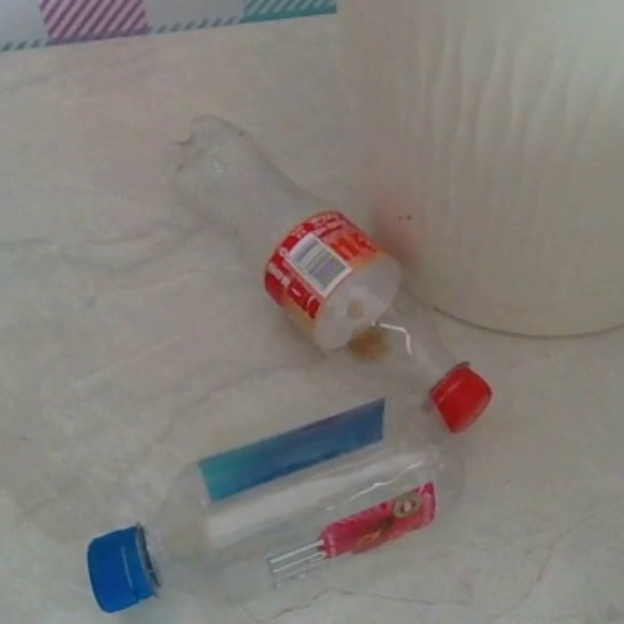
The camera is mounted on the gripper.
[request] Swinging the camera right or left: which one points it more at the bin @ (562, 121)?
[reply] right
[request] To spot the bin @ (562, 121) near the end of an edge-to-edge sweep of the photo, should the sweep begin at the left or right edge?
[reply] left
